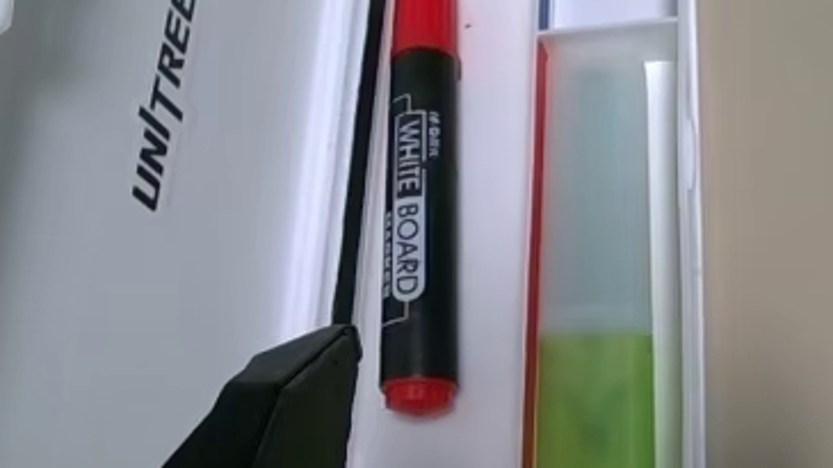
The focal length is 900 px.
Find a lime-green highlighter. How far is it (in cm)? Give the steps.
Pixel: (596, 302)
Edges: (542, 276), (649, 276)
Size in pixels = 649 - 542 = 107 px
Actual size ~ 2.5 cm
Depth = focal length * actual size / size in pixels = 900 * 2.5 / 107 = 21.0 cm
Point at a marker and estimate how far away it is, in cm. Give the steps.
Pixel: (418, 291)
Edges: (389, 188), (455, 188)
Size in pixels = 455 - 389 = 66 px
Actual size ~ 1.6 cm
Depth = focal length * actual size / size in pixels = 900 * 1.6 / 66 = 21.8 cm
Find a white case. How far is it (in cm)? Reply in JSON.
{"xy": [69, 320], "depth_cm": 16.4}
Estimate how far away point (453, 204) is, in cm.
22.0
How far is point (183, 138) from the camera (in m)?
0.193
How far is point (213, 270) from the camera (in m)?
0.195
